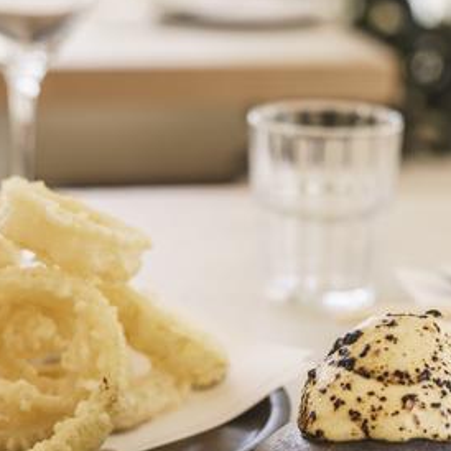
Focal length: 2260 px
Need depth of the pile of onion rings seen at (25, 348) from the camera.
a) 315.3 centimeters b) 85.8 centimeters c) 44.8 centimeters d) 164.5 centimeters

b)

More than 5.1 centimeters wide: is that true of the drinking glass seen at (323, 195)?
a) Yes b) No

a)

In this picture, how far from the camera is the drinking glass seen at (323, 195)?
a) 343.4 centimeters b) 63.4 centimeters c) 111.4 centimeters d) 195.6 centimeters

c)

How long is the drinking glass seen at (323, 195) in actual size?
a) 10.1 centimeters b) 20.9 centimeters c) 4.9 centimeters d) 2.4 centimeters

a)

